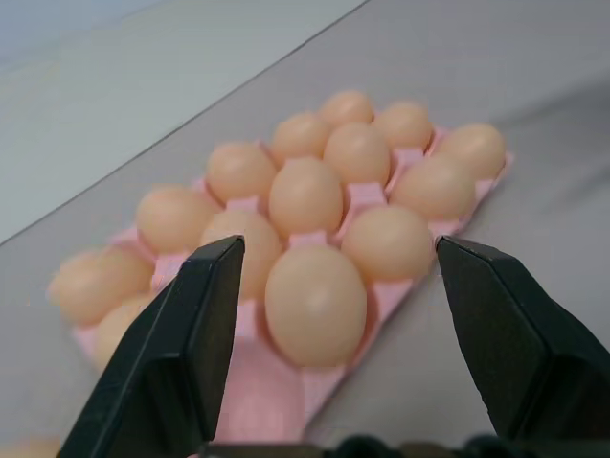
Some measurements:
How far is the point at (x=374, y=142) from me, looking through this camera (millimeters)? Approx. 215 millimeters.
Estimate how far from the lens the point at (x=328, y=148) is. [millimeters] Approx. 215 millimeters.
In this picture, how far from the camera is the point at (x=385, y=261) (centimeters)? Approx. 15.4 centimeters.
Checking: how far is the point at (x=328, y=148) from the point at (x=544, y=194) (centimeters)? Approx. 14.2 centimeters.
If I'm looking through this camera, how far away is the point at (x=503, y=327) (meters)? Approx. 0.071 meters.
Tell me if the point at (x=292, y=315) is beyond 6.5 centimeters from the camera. Yes.
